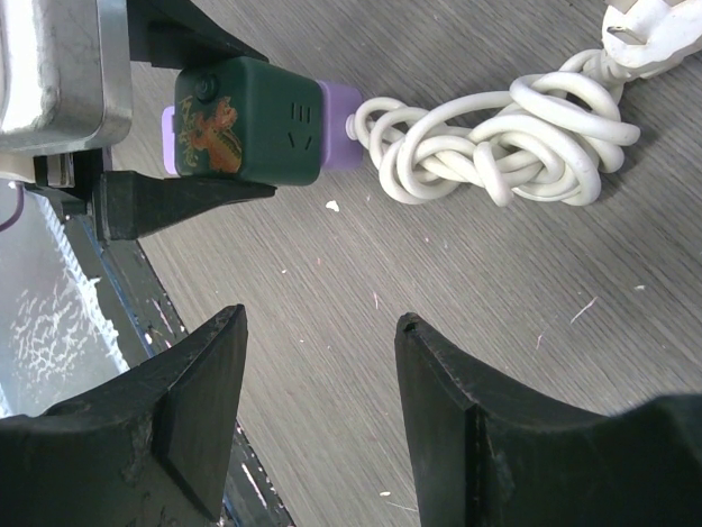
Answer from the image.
### Taking leftward in the camera view as positive, is the sideways position of the plug minus that of the gripper positive or negative?
Negative.

### After rotating the frame by 180°, which direction from the plug, right or left, would you look to find the purple block near x=343, y=151?
Right.

### If the two were slid sideways, each keeping its distance from the camera, until they overlapped in the picture, which of the purple block near x=343, y=151 or the plug would be partly hidden?
The purple block.

